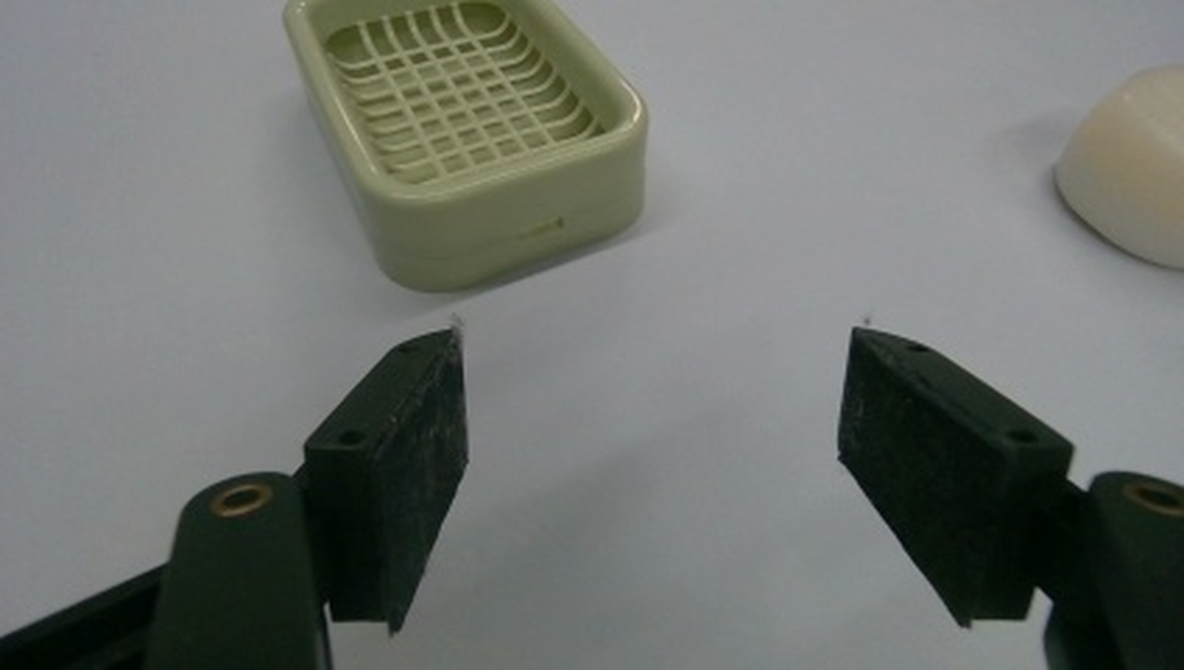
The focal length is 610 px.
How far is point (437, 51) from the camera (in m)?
0.215
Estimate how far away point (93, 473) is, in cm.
13.7
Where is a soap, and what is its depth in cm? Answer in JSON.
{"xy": [1132, 168], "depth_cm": 17.8}
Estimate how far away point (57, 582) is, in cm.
12.3
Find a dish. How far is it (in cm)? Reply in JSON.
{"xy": [467, 127], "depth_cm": 18.9}
